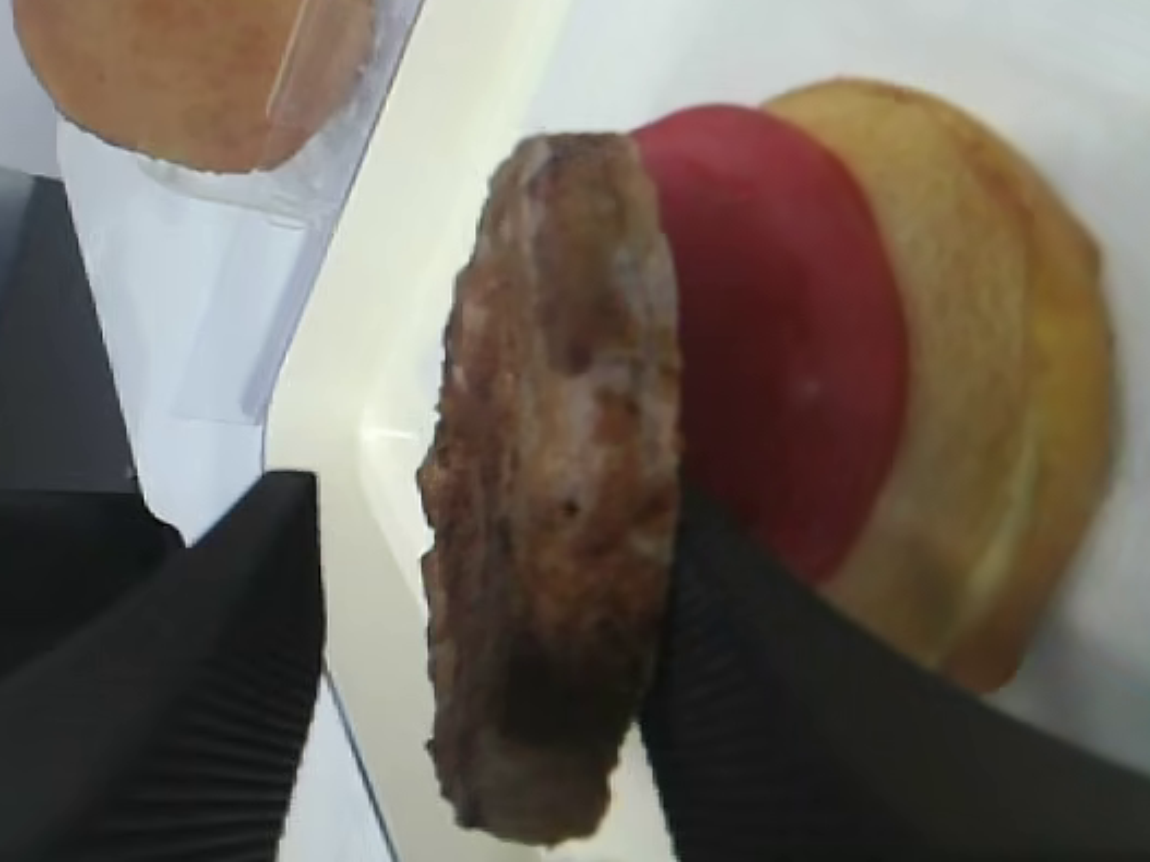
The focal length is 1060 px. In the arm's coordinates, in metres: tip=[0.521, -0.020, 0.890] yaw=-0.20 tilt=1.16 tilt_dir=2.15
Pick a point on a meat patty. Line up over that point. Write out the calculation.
Meat patty: pixel (550, 468)
Going straight down, the gripper lands at: (861, 558)
Error right in the picture: about 0.031 m (as if seen from straight overhead; perspective puts the point's pixel left of the landing spot)
Error up in the picture: about 0.000 m
Picture right, in the arm's axes = (cos(yaw), sin(yaw)) = (cos(-0.20), sin(-0.20)) = (0.980, -0.199)
Picture up, in the arm's axes = (-sin(yaw), cos(yaw)) = (0.199, 0.980)
Move = error right * picture right + error up * picture up = 0.031 * (0.980, -0.199) + 0.000 * (0.199, 0.980) = (0.030, -0.006) m
New position = tip + move = (0.521, -0.020) + (0.030, -0.006) = (0.551, -0.026) m
Length of the move = sqrt(0.030^2 + (-0.006)^2) = 0.031 m
Lined up before the move (within 0.02 m)? 0.031 >= 0.02, so no
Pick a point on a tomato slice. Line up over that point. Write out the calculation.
Tomato slice: pixel (793, 328)
Going straight down, the gripper lands at: (861, 558)
Error right in the picture: about 0.012 m (as if seen from straight overhead; perspective puts the point's pixel left of the landing spot)
Error up in the picture: about 0.028 m
Picture right, in the arm's axes = (cos(yaw), sin(yaw)) = (cos(-0.20), sin(-0.20)) = (0.980, -0.199)
Picture up, in the arm's axes = (-sin(yaw), cos(yaw)) = (0.199, 0.980)
Move = error right * picture right + error up * picture up = 0.012 * (0.980, -0.199) + 0.028 * (0.199, 0.980) = (0.017, 0.025) m
New position = tip + move = (0.521, -0.020) + (0.017, 0.025) = (0.538, 0.005) m
Length of the move = sqrt(0.017^2 + 0.025^2) = 0.030 m
Lined up before the move (within 0.02 m)? 0.030 >= 0.02, so no
